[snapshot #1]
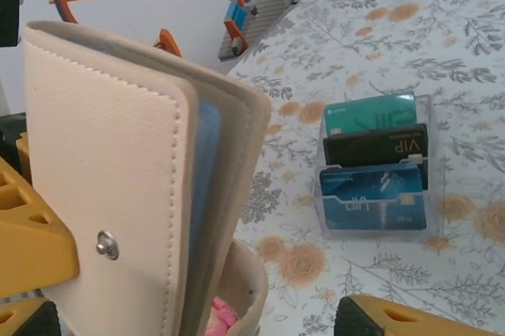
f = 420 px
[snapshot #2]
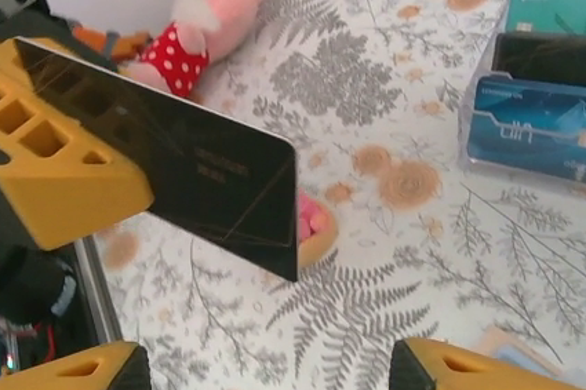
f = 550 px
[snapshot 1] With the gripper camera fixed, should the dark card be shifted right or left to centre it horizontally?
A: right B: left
B
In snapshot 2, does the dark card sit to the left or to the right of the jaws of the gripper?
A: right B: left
B
